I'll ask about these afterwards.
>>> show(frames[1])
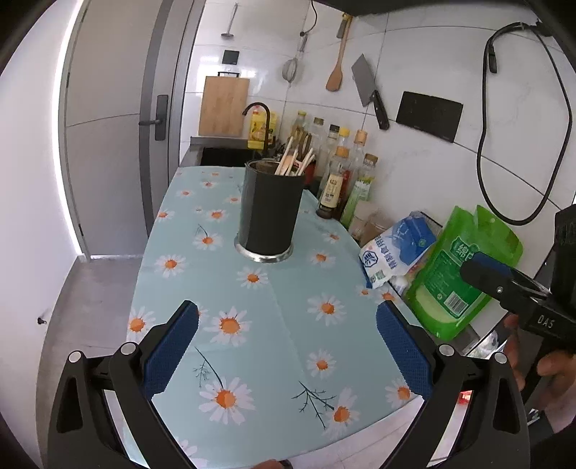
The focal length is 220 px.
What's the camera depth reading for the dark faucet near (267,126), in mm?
1078
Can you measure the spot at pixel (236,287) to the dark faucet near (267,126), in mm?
1008
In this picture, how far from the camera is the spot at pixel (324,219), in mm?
607
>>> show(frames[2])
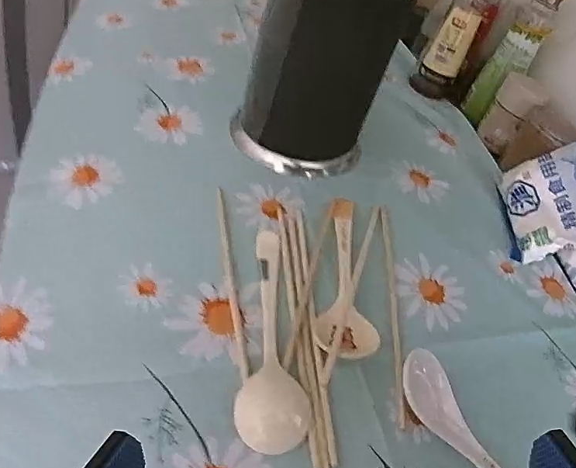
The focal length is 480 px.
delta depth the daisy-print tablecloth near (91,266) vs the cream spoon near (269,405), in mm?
51
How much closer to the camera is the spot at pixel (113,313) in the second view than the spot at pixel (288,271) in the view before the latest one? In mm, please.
129
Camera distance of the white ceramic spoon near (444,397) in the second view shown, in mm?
270
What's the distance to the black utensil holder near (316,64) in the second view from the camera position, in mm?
335
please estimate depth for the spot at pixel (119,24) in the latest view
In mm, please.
534
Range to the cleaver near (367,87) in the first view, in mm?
503
